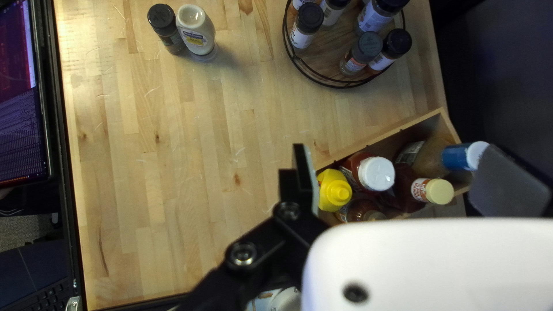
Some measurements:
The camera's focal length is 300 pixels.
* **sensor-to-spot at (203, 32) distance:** 49.2 cm
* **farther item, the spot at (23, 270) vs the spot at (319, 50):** The spot at (23, 270)
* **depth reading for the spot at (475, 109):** 77.4 cm
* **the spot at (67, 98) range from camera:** 57.7 cm
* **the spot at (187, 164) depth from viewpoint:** 58.9 cm
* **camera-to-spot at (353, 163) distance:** 49.5 cm
